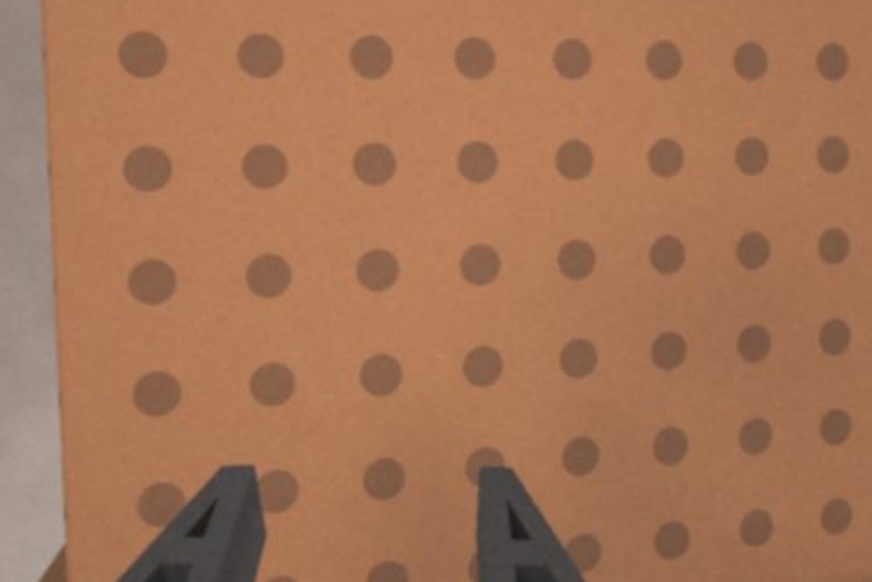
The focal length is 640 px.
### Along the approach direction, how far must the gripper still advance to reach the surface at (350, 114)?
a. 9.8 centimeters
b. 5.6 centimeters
a

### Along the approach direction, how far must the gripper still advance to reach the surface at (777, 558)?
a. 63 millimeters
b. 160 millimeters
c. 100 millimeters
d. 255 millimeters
a

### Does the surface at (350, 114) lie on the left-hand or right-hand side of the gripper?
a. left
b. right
a

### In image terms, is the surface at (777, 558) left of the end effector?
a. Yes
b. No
b

